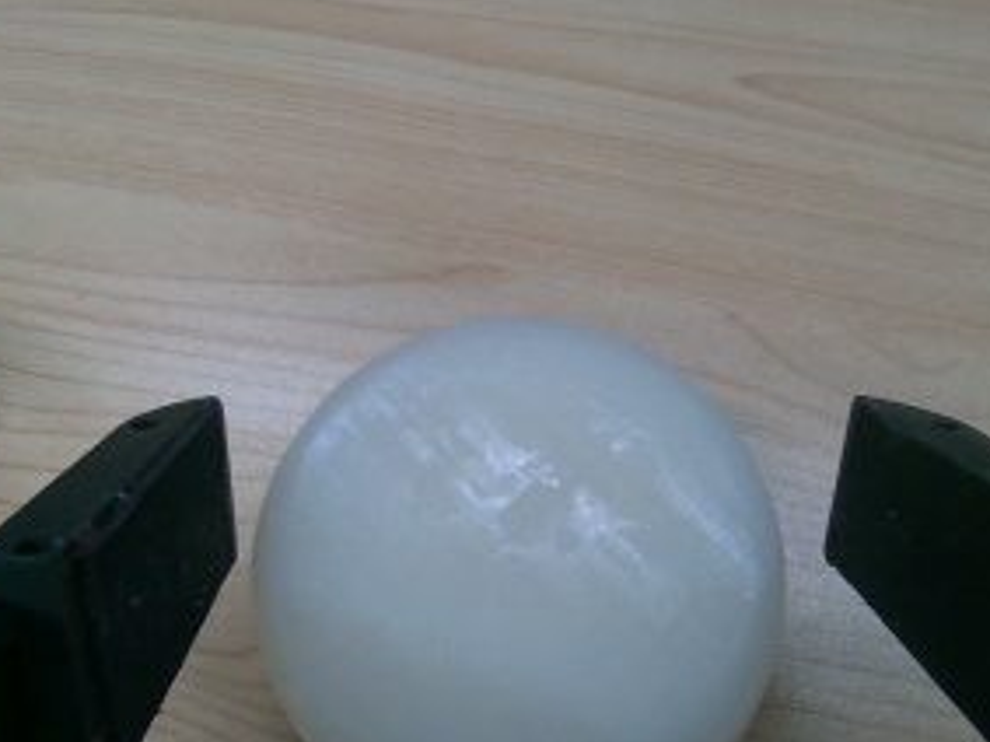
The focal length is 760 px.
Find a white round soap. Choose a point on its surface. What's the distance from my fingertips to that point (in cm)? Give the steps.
Where the fingertips would meet: pixel (527, 457), depth ≈ 11.2 cm
White round soap: pixel (515, 561), depth ≈ 8.6 cm
Forward = object depth - fingertip depth = 8.6 - 11.2 = -2.6 cm
Right of the fingertips ≈ -0.3 cm
Down from the fingertips ≈ 1.0 cm
Distance = √(forward² + right² + down²) = √((-2.6)² + (-0.3)² + 1.0²) = 2.8 cm
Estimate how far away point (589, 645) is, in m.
0.083
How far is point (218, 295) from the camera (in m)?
0.149
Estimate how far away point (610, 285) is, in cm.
14.6
